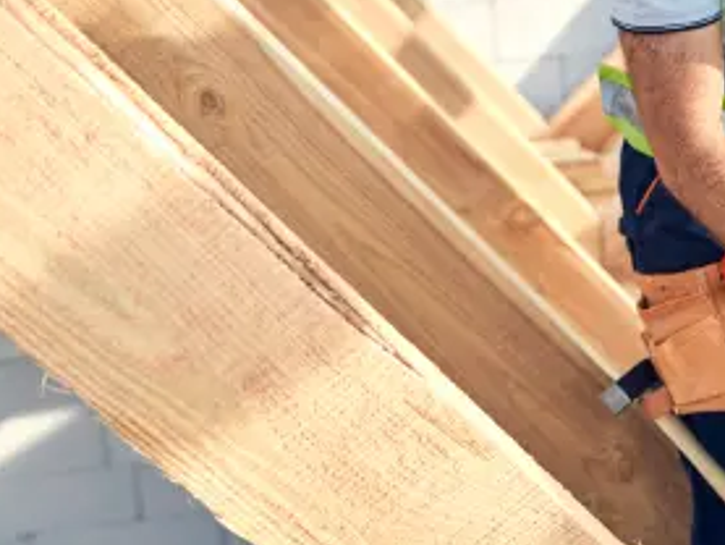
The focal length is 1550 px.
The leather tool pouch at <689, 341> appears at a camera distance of 1.7 m.
